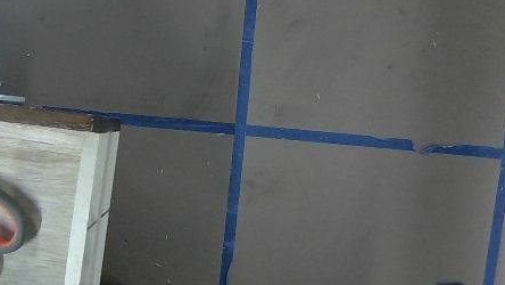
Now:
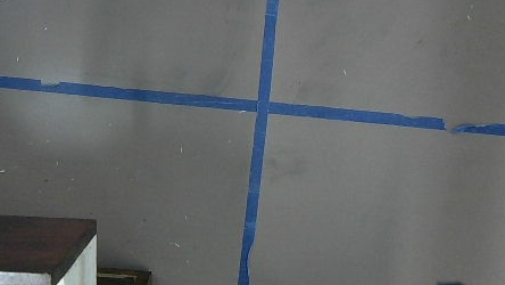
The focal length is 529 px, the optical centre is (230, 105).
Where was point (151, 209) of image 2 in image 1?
[133, 230]
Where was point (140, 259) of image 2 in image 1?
[122, 279]
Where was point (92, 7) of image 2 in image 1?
[74, 34]
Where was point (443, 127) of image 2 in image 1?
[412, 148]
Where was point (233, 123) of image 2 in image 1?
[212, 146]
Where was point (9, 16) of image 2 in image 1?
out of view
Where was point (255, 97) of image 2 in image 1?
[232, 120]
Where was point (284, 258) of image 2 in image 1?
[262, 276]
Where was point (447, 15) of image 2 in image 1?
[415, 41]
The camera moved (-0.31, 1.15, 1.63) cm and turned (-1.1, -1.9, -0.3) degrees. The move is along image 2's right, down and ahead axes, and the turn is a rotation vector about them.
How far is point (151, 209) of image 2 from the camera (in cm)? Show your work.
In image 1: (133, 230)
Lens distortion: small
Without the rotation = (133, 230) rotated by (1.1, 1.9, 0.3) degrees = (151, 218)
Parallax in y = 218 - 209 = 9 px, too small to triangulate
Estimated depth ≈ 46.1 cm
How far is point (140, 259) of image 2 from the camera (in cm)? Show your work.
In image 1: (122, 279)
Lens distortion: small
Without the rotation = (122, 279) rotated by (1.1, 1.9, 0.3) degrees = (140, 266)
Parallax in y = 266 - 259 = 7 px, too small to triangulate
Estimated depth ≈ 46.7 cm
